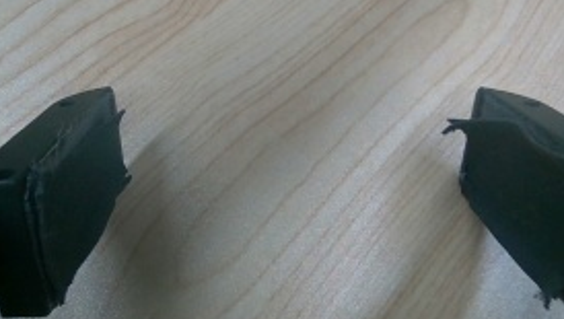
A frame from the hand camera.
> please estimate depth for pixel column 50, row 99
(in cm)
11 cm.
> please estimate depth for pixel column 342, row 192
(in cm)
11 cm.
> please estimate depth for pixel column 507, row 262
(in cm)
10 cm.
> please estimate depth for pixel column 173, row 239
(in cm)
10 cm.
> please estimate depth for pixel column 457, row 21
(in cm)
12 cm.
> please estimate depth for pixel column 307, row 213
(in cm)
10 cm.
